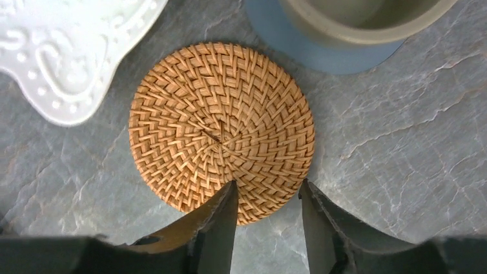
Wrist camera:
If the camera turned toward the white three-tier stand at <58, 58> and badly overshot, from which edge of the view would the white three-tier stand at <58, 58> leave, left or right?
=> Right
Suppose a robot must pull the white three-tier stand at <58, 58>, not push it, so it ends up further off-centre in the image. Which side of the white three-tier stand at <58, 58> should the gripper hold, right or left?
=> Left
